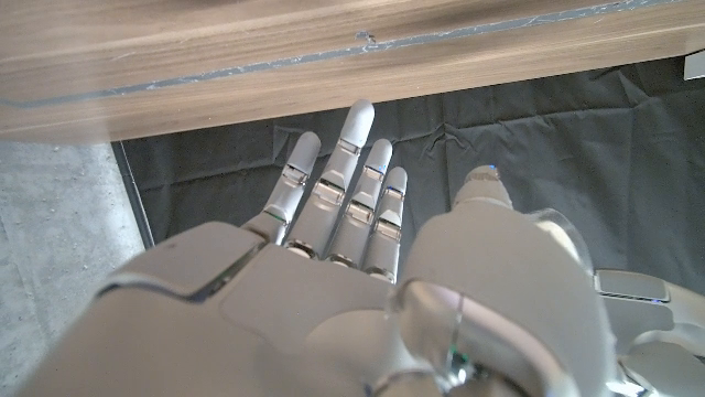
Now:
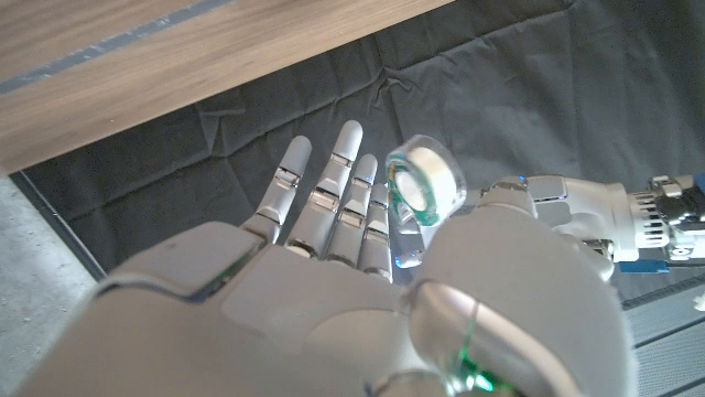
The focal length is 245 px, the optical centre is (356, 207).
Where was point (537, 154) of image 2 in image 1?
[582, 237]
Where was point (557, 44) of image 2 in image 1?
[617, 137]
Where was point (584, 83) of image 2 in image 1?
[641, 179]
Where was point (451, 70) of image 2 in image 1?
[507, 138]
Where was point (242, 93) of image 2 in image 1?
[315, 117]
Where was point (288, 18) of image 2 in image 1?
[383, 71]
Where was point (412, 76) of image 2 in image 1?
[469, 136]
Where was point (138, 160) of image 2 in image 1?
[212, 153]
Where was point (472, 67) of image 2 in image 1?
[528, 140]
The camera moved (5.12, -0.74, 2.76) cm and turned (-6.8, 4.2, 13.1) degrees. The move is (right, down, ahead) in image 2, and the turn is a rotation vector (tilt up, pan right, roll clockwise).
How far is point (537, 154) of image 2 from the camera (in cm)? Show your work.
Same point in image 1: (582, 237)
Lens distortion: small
With the camera's turn undone = (582, 237) rotated by (6.8, -4.2, -13.1) degrees = (549, 160)
Disparity in x = 549 - 537 = 12 px
Pixels from centre = 549 - 356 = 193 px
Depth = (focal length × move right - pixels from centre × move ahead) / disparity = (245 × 5.12 - 193 × 2.76) / 12 = (1254.4 - 532.68) / 12 = 721.72 / 12 = 60.1 cm
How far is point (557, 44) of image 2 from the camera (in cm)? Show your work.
Same point in image 1: (617, 137)
Lens distortion: small, but non-square pixels can throw off triangulation
Estimated depth ≈ 53.3 cm
